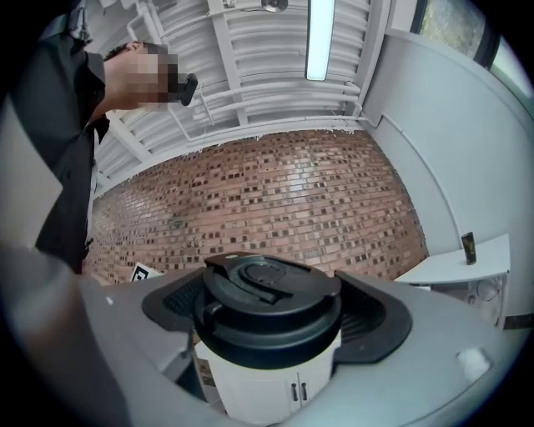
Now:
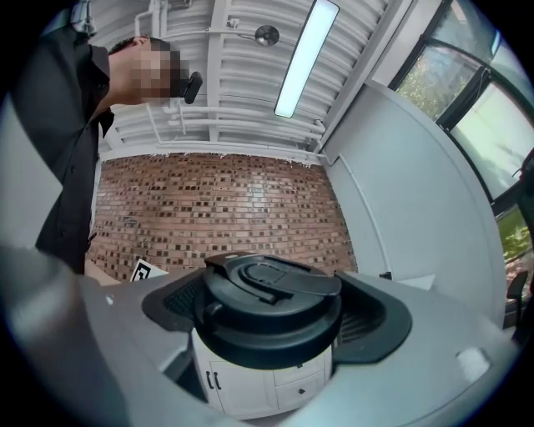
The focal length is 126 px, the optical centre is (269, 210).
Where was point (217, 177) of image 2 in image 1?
[259, 159]
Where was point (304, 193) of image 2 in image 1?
[357, 160]
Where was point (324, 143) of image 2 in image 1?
[362, 104]
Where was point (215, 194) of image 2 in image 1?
[262, 177]
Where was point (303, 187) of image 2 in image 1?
[354, 154]
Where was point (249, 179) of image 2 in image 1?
[295, 155]
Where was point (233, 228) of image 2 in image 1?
[290, 209]
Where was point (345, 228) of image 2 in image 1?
[407, 195]
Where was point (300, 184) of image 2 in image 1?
[350, 152]
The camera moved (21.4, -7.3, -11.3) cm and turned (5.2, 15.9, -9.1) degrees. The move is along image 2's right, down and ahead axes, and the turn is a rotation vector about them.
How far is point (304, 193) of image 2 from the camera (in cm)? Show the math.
In image 1: (357, 160)
Lens distortion: too large to triangulate
Depth ≈ 148.9 cm
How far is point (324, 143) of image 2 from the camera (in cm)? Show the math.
In image 1: (362, 104)
Lens distortion: too large to triangulate
Depth ≈ 178.5 cm
